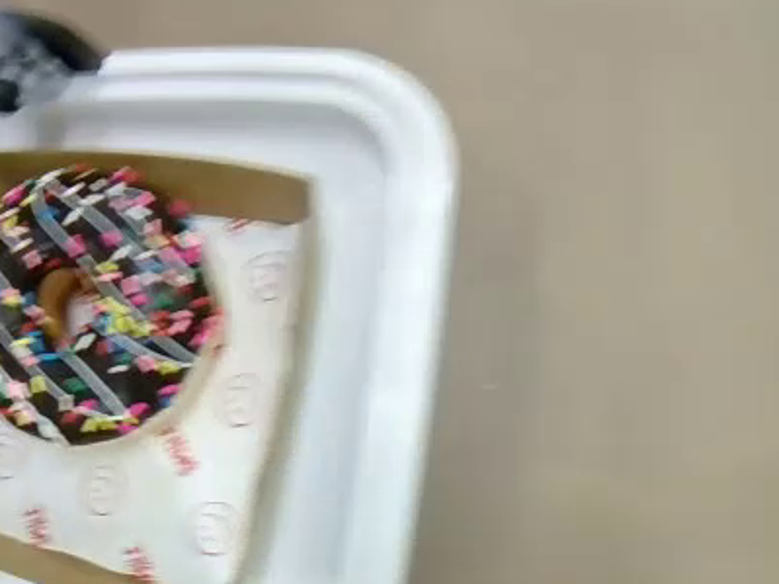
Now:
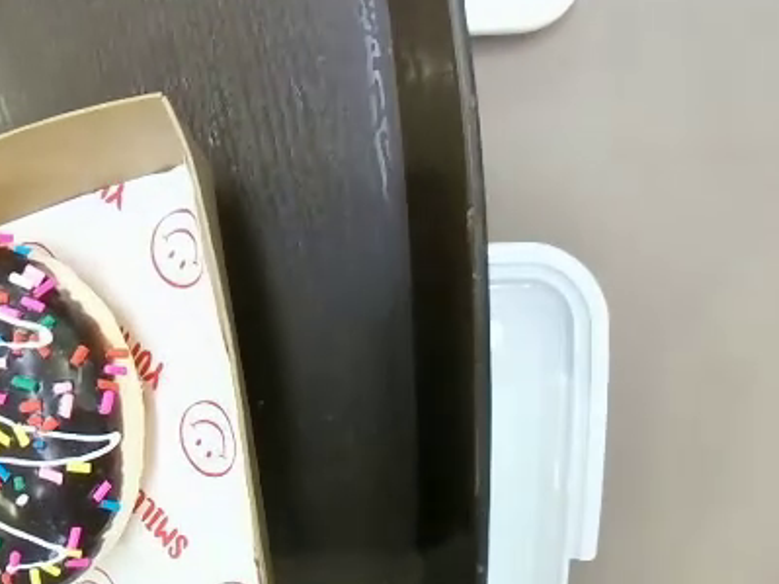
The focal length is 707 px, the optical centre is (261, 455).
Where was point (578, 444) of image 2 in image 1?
[386, 371]
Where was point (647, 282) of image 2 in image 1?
[542, 160]
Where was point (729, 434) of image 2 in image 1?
[677, 435]
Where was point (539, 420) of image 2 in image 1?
[330, 342]
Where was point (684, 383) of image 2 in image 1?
[599, 329]
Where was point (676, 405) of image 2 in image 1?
[583, 364]
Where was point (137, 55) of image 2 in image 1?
out of view
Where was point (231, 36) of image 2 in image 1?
out of view
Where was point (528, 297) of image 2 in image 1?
[335, 135]
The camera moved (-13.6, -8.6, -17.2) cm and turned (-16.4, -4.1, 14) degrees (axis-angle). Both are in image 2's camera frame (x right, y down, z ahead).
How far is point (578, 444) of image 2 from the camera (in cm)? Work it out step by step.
Same point in image 1: (386, 371)
Lens distortion: too large to triangulate
Estimated depth ≈ 36.1 cm
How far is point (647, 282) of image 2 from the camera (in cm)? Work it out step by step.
Same point in image 1: (542, 160)
Lens distortion: too large to triangulate
Estimated depth ≈ 34.4 cm
